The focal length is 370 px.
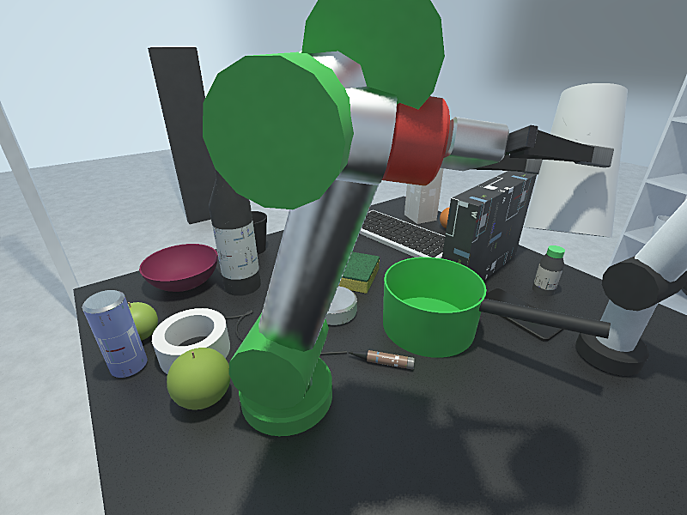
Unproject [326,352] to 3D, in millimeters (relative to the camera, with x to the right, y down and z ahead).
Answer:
(-28, 157, 619)

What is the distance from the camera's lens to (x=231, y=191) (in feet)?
2.203

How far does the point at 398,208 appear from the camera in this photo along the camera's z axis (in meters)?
1.169

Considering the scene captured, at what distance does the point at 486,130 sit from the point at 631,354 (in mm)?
520

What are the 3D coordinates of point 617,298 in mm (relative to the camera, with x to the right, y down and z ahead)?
(399, 60, 545)

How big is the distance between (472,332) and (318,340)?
0.278 metres

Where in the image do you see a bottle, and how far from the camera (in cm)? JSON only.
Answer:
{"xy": [549, 271], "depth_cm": 73.8}

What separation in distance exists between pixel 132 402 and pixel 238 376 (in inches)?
7.89

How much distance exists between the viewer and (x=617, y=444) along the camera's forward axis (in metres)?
0.482

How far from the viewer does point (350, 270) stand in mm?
783

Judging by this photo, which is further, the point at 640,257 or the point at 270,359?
the point at 640,257

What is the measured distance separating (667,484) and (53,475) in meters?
1.504

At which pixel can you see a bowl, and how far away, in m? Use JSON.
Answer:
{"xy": [179, 267], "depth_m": 0.840}

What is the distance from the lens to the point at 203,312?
2.108 ft

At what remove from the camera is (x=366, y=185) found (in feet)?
1.097

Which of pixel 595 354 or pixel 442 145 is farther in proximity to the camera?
pixel 595 354

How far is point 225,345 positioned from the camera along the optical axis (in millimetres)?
609

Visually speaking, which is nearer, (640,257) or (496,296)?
(640,257)

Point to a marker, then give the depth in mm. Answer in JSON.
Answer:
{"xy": [386, 359], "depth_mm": 591}

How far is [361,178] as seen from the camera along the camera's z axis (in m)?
0.290
